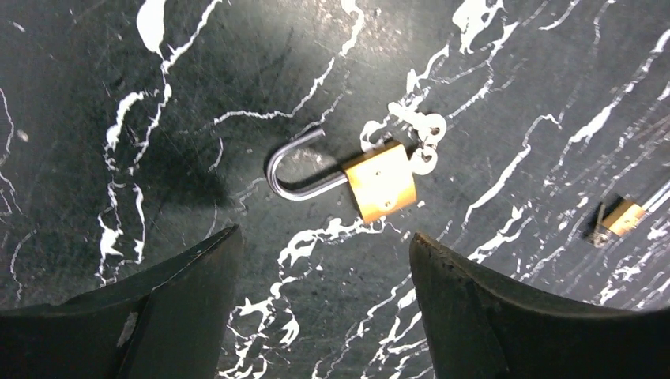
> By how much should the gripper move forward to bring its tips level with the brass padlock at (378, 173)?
About 31mm.
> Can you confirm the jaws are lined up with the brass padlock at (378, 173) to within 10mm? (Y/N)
N
